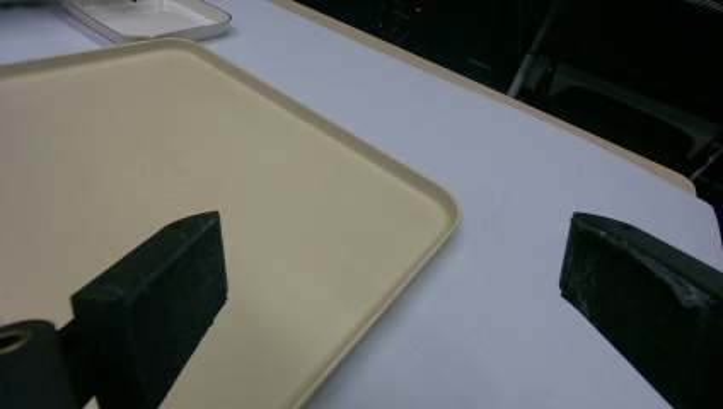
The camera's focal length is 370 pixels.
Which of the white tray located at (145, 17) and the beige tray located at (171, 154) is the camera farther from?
white tray

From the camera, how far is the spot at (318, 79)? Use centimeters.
43.5

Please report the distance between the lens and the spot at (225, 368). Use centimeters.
18.0

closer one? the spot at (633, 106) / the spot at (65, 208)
spot at (65, 208)

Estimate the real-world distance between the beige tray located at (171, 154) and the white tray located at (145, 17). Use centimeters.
30.5

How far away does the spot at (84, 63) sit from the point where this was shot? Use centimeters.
35.6

